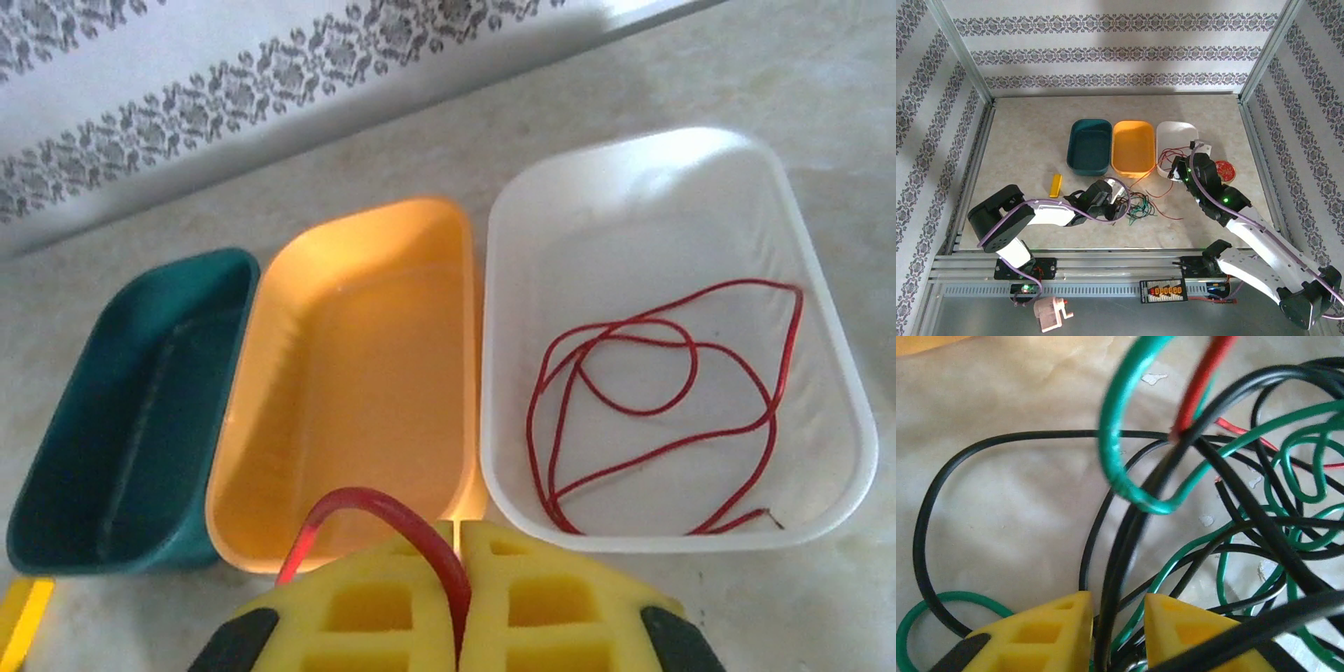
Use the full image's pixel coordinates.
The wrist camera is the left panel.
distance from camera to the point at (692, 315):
33.1 cm
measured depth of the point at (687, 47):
46.1 cm
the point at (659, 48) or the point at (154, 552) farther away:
the point at (659, 48)
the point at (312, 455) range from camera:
37.9 cm
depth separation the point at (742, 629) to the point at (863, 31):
15.2 cm
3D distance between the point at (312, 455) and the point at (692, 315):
26.2 cm
